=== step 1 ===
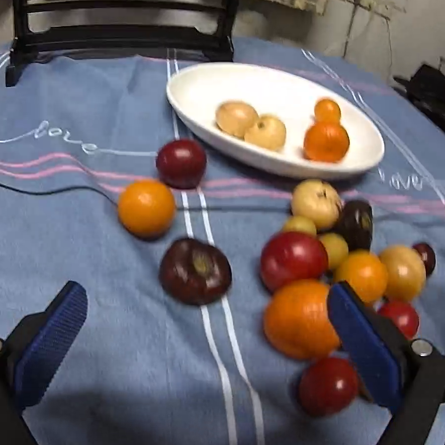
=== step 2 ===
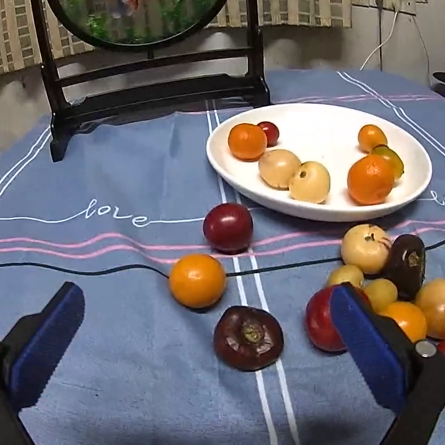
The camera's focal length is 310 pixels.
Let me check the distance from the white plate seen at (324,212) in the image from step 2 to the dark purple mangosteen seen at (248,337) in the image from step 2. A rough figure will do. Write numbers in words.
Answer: Eleven centimetres
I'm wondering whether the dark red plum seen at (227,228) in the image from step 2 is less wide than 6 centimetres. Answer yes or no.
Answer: Yes
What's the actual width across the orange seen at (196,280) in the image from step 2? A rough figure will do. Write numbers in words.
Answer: Four centimetres
